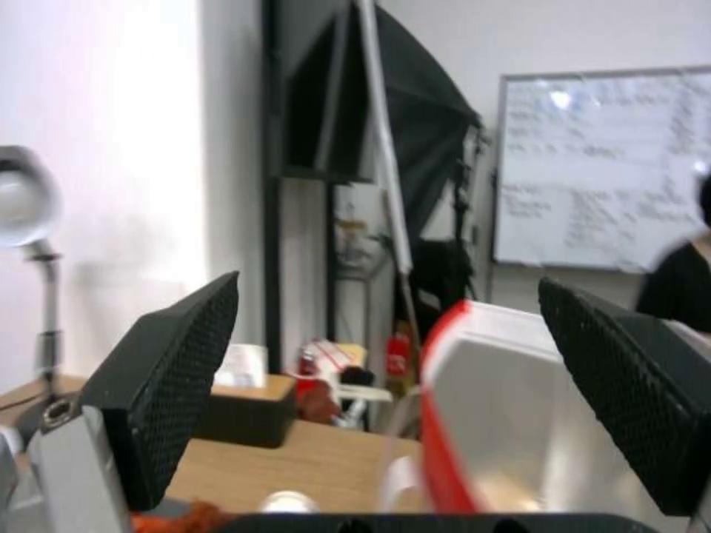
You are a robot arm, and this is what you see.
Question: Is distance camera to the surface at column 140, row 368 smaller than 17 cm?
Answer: Yep

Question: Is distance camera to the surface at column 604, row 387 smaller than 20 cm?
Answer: Yep

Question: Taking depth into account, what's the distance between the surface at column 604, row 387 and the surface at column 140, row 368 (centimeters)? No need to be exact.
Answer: Approx. 11 cm

